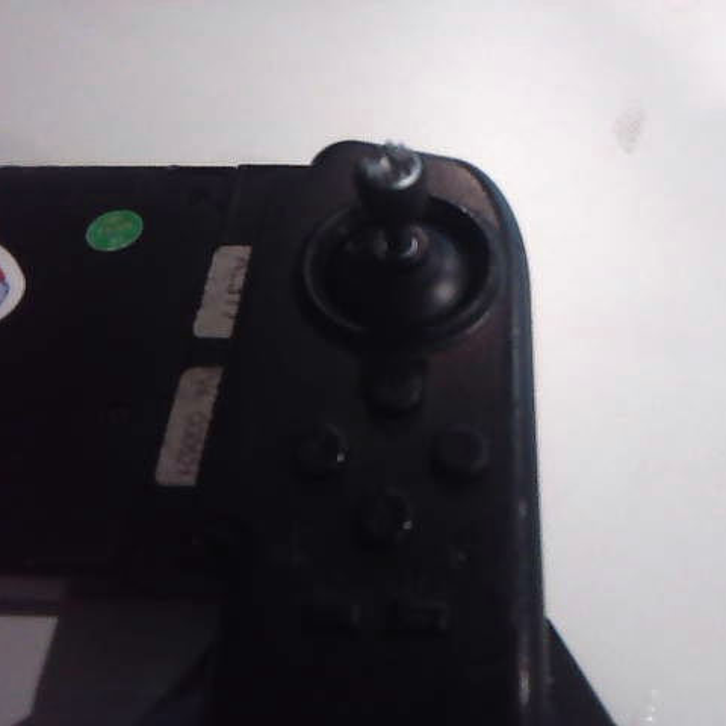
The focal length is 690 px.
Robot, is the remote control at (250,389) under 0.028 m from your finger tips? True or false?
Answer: False
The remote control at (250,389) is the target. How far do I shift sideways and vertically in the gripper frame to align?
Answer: 0.020 m to the left and 0.029 m up
